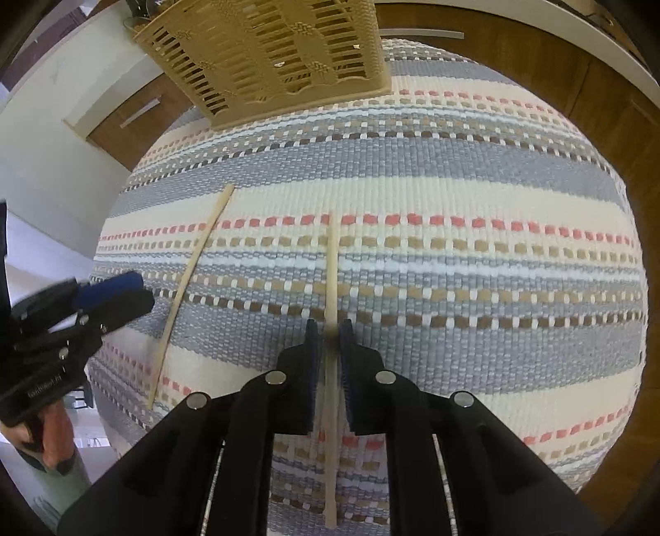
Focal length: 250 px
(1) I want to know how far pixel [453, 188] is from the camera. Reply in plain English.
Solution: Measured from the camera, pixel [453, 188] is 13.8 cm away.
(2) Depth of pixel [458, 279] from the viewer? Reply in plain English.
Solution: The camera depth at pixel [458, 279] is 12.4 cm.
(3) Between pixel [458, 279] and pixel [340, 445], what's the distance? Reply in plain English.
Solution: The straight-line distance between pixel [458, 279] and pixel [340, 445] is 11.1 cm.
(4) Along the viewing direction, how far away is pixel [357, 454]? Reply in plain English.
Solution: In camera coordinates, pixel [357, 454] has a depth of 11.0 cm.
